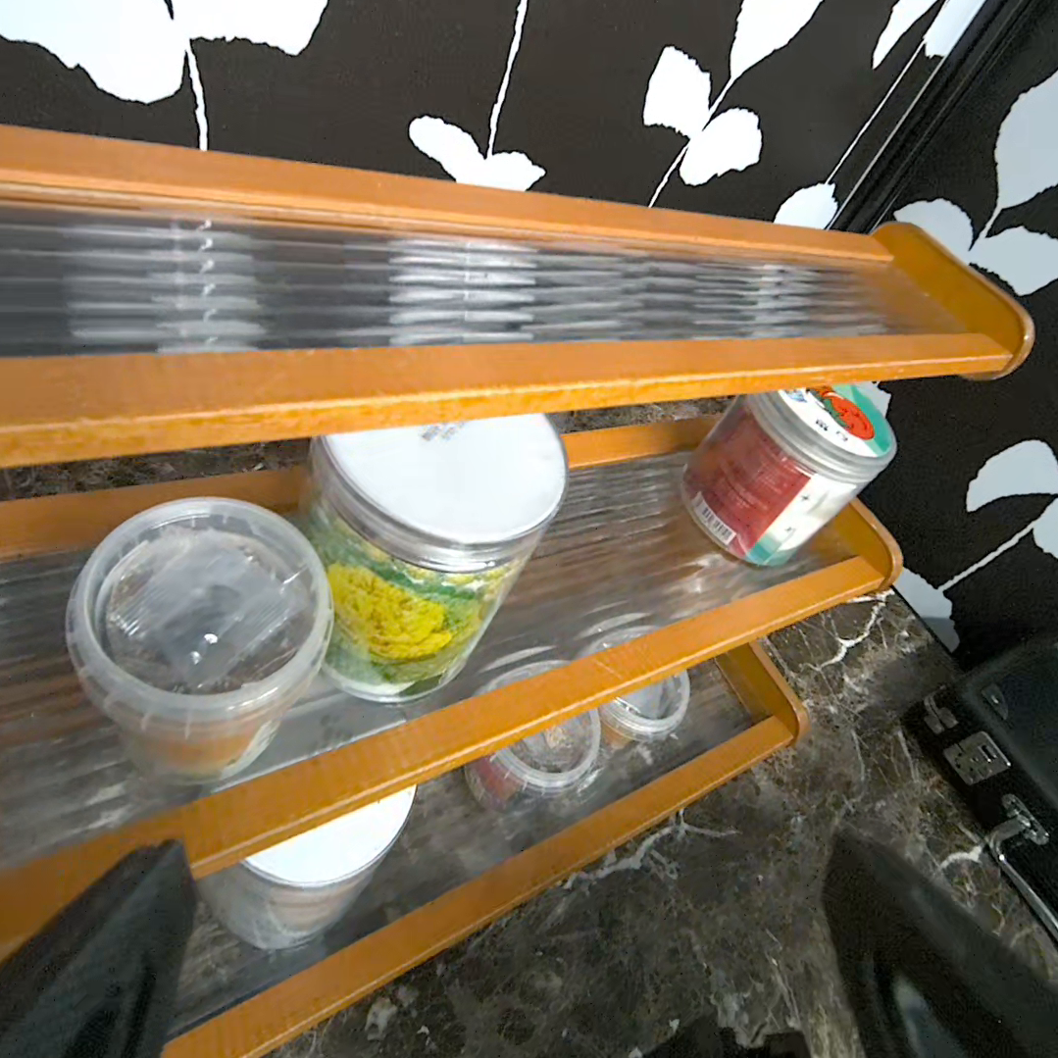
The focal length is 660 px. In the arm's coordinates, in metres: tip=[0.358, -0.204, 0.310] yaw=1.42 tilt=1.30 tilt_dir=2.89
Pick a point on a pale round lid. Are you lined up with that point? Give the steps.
Pale round lid: pixel (472, 481)
Where the gripper would land, going straight down: (503, 881)
Offset right in the image ≈ 0.000 m
Offset up in the image ≈ 0.116 m
Image right, in the arm's axes = (cos(yaw), sin(yaw)) = (cos(1.42), sin(1.42)) = (0.150, 0.989)
Image up, in the arm's axes = (-sin(yaw), cos(yaw)) = (-0.989, 0.150)
Move = offset right × image right + offset up × image up = 0.000 × (0.150, 0.989) + 0.116 × (-0.989, 0.150) = (-0.115, 0.017) m
New position = tip + move = (0.358, -0.204) + (-0.115, 0.017) = (0.243, -0.187) m
Distance to move = √((-0.115)² + 0.017²) = 0.116 m
Lined up (within 0.02 m)? 0.116 ≥ 0.02, so no
